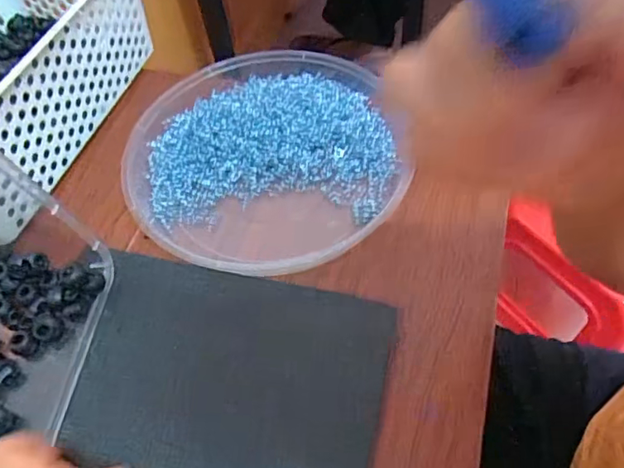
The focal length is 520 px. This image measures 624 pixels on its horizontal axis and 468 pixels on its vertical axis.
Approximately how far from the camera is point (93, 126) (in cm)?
48.8

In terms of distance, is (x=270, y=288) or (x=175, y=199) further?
(x=175, y=199)

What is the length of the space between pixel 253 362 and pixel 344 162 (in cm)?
18.3

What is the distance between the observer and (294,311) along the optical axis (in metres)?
0.37

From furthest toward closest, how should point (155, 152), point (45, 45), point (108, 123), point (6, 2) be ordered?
point (6, 2)
point (108, 123)
point (155, 152)
point (45, 45)

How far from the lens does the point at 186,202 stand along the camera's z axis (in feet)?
1.42

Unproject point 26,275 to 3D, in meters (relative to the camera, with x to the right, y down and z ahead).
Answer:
(-0.210, 0.031, 0.380)

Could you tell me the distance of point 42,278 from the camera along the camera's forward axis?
379 millimetres

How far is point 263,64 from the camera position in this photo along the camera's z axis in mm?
492

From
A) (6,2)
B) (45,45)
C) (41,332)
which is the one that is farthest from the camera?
(6,2)

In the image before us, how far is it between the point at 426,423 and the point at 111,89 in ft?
1.35

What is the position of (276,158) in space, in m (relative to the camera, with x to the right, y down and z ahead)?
(-0.031, -0.064, 0.438)

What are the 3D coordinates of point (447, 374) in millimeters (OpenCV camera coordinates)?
(89, 93, 341)

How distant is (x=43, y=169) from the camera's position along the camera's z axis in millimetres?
437

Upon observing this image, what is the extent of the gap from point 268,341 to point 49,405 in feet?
0.49

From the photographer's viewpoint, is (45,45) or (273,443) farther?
(45,45)

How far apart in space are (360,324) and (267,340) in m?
0.07

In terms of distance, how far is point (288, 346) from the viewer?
358 mm

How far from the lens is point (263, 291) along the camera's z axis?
0.37 meters

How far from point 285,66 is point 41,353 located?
0.32 metres

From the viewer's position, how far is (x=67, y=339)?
36.6 centimetres

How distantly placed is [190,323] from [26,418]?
0.12 m

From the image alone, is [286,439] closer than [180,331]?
Yes
